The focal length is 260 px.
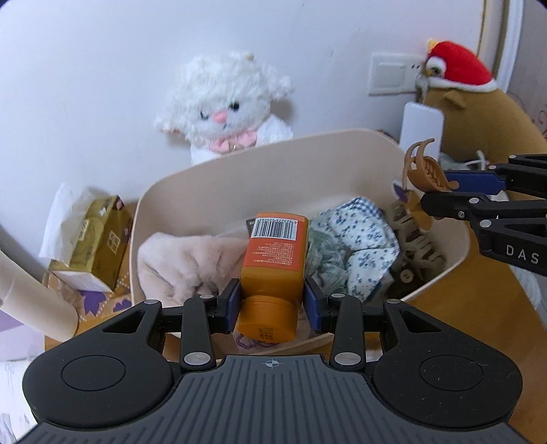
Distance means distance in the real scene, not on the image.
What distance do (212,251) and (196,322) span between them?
0.105m

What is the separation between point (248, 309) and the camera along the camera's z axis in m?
0.125

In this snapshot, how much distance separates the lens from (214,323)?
3.81 inches

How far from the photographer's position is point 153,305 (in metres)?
0.089

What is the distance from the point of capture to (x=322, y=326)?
0.096 meters

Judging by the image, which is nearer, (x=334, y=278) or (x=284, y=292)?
(x=284, y=292)

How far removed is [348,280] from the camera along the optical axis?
0.814ft

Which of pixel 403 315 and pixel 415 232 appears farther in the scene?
pixel 415 232

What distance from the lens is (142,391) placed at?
0.045 metres

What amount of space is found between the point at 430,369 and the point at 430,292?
0.998 feet

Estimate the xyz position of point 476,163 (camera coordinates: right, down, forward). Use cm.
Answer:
(38.0, -12.4, 34.6)

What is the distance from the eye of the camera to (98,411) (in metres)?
0.035

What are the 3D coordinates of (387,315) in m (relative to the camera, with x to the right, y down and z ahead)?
(0.042, 0.031, 0.082)

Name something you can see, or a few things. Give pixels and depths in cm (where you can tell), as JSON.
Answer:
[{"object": "cream storage bin", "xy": [274, 154]}, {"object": "pink fluffy cloth", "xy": [185, 263], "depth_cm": 18.0}, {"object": "gold tissue box", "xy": [99, 236]}, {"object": "orange bottle", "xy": [274, 260], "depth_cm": 12.9}, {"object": "white plush lamb", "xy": [226, 102]}]

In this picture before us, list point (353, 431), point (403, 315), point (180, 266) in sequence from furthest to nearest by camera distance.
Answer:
point (180, 266) > point (403, 315) > point (353, 431)

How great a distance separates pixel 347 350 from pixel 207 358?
39 millimetres

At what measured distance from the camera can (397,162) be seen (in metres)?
0.307

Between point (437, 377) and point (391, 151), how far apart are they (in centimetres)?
32.4
